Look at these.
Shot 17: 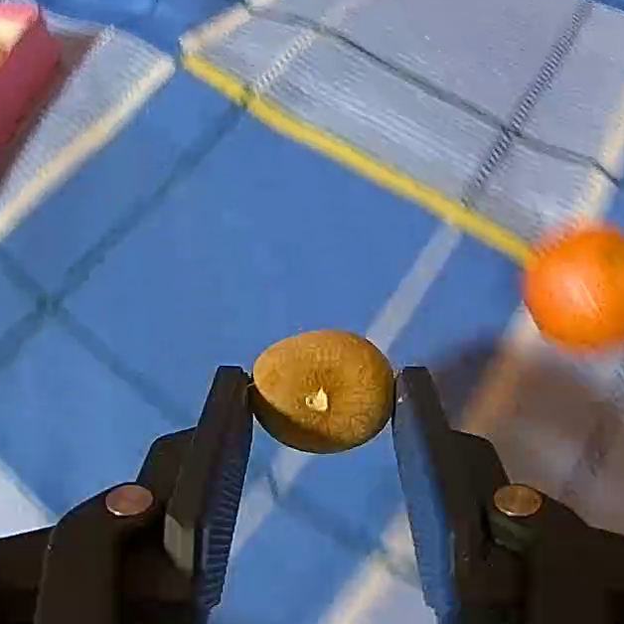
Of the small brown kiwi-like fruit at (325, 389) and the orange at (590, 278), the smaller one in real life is the small brown kiwi-like fruit.
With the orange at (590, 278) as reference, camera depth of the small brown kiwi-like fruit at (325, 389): closer.
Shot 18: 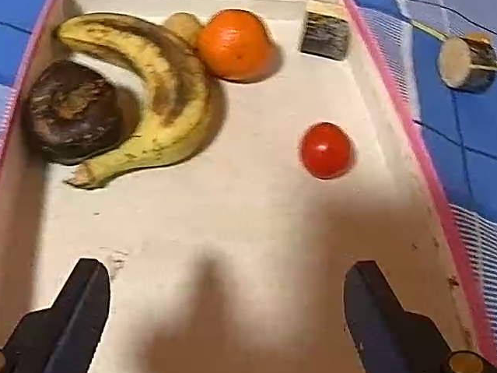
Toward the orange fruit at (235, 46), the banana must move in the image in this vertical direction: up.
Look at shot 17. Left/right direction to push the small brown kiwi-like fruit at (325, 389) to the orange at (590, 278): right.
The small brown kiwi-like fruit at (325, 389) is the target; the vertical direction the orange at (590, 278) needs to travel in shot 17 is down.
